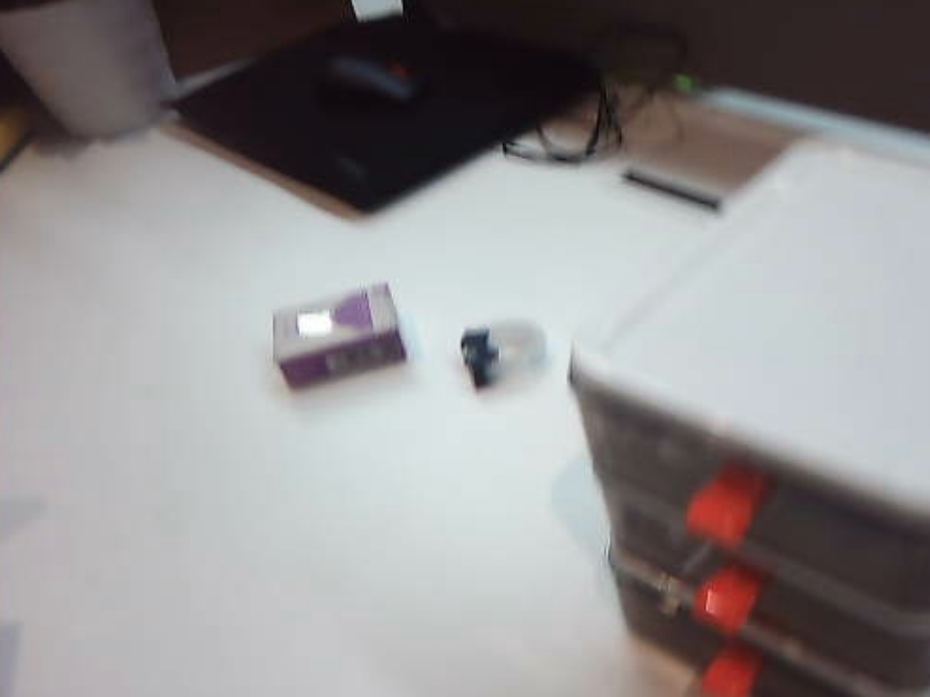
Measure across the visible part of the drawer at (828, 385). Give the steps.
True span ≈ 20.7 cm
Edges: (712, 696), (910, 168)
Apparent span = √((910 − 712)² + (696 − 168)²) = 564 px
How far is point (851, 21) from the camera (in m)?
0.598
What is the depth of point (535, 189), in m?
0.686
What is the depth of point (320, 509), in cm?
45.4
